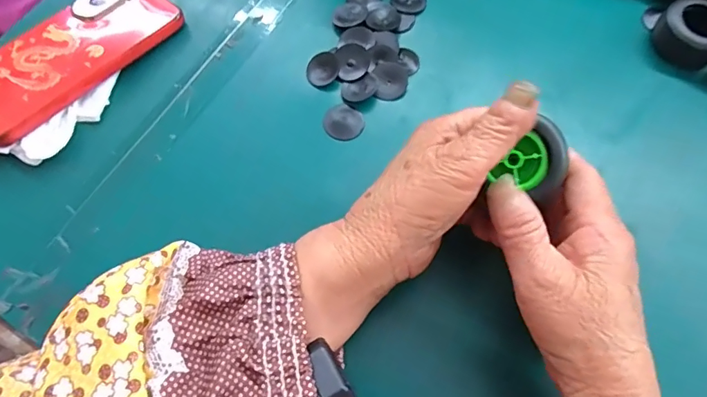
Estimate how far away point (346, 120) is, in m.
0.32
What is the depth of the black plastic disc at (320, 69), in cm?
34.0
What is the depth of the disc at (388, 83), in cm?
33.3
